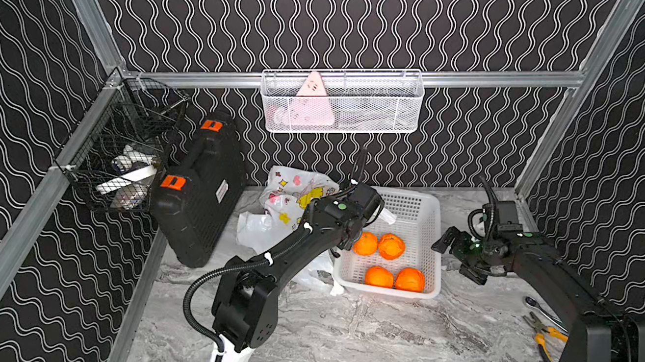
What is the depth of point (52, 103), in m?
0.722
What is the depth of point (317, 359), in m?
0.879
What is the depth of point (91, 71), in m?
0.867
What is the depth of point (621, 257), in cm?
82.4
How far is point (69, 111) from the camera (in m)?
0.778
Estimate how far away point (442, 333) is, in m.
0.920
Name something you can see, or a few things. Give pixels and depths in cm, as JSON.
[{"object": "white rolls in wire basket", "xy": [135, 170], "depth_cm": 76.8}, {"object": "black tool case", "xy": [194, 204], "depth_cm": 89.8}, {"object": "pink triangle item", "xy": [311, 106], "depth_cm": 88.0}]
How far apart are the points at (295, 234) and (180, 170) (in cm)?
43.4
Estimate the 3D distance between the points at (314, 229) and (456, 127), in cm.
67.9
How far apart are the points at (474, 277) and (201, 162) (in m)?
0.732
